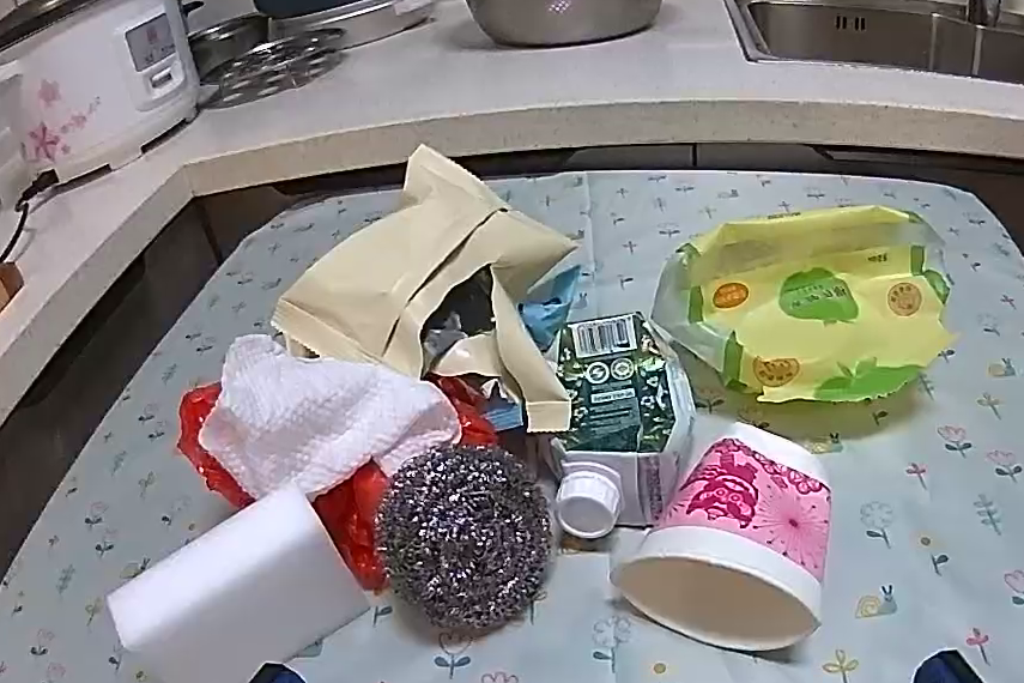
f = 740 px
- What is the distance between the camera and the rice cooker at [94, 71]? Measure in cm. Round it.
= 56
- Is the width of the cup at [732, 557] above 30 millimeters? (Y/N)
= Y
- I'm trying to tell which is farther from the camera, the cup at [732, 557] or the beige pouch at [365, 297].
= beige pouch
